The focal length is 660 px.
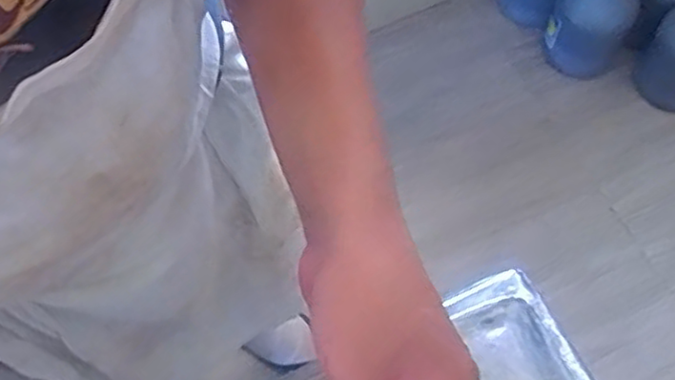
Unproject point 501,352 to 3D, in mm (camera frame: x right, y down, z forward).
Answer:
(88, 86, 352)

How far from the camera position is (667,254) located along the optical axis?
129.6 cm

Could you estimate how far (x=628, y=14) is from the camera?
1359 mm

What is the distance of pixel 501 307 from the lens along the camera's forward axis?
358mm

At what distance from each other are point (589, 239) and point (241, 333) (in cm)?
89.6

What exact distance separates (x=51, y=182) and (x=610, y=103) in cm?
141.3

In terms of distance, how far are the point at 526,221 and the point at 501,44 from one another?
42.0cm

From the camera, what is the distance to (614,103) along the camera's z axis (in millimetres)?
1463

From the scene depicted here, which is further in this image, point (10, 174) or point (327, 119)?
point (327, 119)

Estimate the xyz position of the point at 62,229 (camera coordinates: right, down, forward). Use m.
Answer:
(-0.125, 0.018, 0.306)

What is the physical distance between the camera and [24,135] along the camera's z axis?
0.242 m

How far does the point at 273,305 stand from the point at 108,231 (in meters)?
0.413

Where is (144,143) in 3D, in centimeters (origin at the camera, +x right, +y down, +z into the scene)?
(-9.2, -2.2, 31.5)

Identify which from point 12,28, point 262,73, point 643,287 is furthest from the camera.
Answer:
point 643,287

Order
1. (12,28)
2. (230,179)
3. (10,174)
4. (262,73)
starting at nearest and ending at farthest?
(12,28)
(10,174)
(262,73)
(230,179)

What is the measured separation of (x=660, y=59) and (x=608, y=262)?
0.450m

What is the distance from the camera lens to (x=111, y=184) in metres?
0.311

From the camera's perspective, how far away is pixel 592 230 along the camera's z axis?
1364mm

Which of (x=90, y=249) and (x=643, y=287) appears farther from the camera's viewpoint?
(x=643, y=287)

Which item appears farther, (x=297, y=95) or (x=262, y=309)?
(x=262, y=309)

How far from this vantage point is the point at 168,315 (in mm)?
563

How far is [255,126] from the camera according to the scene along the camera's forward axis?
51.2 centimetres

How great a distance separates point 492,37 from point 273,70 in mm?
1333
